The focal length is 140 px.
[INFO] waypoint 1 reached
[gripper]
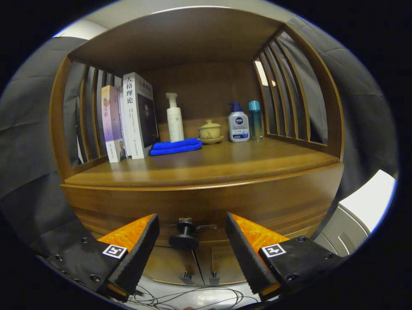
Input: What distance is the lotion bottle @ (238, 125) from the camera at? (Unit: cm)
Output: 41 cm
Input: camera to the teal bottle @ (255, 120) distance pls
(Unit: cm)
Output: 41 cm
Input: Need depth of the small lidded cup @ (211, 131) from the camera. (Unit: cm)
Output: 41 cm
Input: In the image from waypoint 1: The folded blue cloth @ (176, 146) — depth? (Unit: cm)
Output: 35 cm
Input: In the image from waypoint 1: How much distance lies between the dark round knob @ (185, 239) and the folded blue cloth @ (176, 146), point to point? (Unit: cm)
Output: 26 cm
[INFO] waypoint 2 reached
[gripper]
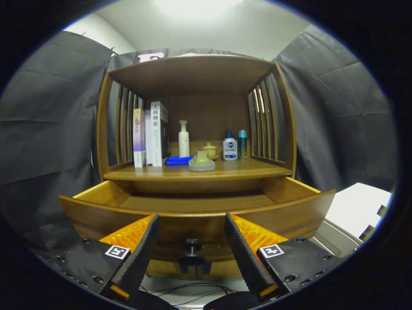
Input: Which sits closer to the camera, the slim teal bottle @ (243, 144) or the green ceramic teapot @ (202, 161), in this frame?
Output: the green ceramic teapot
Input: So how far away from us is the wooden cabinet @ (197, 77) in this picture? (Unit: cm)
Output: 46 cm
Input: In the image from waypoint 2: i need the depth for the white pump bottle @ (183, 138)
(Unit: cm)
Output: 56 cm
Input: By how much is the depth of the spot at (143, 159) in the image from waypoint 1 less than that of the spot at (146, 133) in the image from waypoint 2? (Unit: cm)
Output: 19 cm
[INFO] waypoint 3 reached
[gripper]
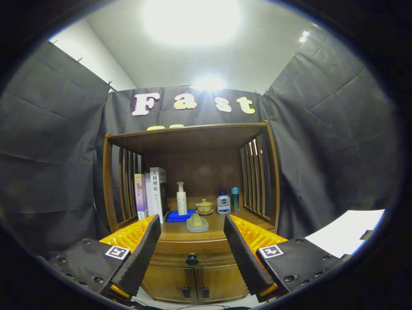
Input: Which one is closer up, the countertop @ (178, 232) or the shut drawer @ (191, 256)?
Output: the shut drawer
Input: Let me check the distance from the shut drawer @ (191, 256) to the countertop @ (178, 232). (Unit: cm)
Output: 12 cm
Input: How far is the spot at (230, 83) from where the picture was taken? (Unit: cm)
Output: 253 cm
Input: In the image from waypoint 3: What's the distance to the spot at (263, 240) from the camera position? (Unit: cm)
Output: 8 cm
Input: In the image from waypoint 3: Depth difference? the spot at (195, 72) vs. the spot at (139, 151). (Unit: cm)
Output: 162 cm
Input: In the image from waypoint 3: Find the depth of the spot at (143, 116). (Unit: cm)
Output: 120 cm
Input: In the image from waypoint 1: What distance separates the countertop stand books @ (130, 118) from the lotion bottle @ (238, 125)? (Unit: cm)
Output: 30 cm
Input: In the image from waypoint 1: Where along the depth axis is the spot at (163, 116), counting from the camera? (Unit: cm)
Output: 48 cm
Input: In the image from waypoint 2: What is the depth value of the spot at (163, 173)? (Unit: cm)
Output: 36 cm
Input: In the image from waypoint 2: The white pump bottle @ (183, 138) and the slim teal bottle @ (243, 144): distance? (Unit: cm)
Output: 25 cm
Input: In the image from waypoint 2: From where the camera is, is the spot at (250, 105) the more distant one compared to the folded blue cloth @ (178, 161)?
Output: yes
